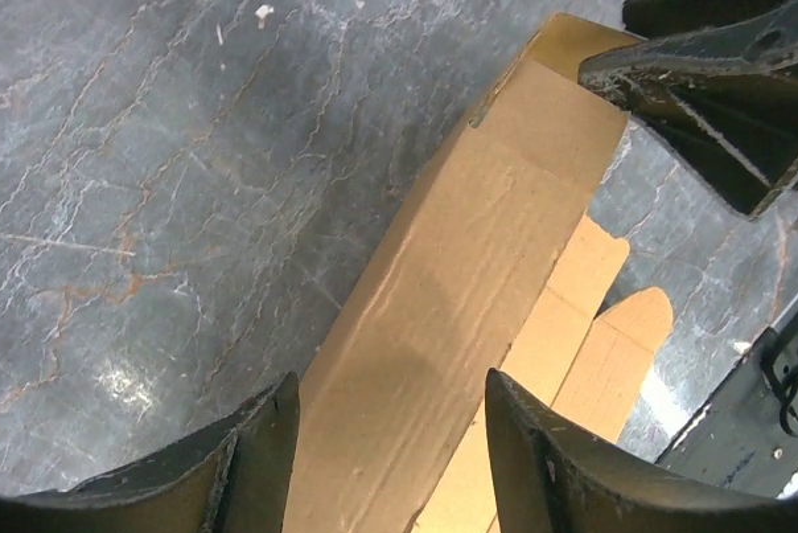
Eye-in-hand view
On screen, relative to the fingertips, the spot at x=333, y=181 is higher.
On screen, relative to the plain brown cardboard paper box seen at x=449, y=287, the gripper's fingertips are lower.
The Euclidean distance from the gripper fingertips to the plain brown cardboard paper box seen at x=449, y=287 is 43 millimetres.
